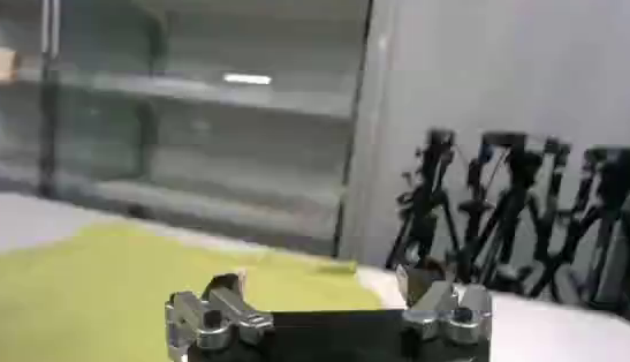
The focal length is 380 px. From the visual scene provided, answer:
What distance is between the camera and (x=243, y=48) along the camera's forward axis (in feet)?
3.82

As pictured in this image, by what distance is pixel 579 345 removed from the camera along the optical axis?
35.4cm

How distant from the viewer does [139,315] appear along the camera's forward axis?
31.7 cm

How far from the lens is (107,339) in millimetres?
284

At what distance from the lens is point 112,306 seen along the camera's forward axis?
325 mm

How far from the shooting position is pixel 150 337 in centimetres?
29.2

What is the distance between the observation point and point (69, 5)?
1.18m

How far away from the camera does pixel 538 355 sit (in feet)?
1.09
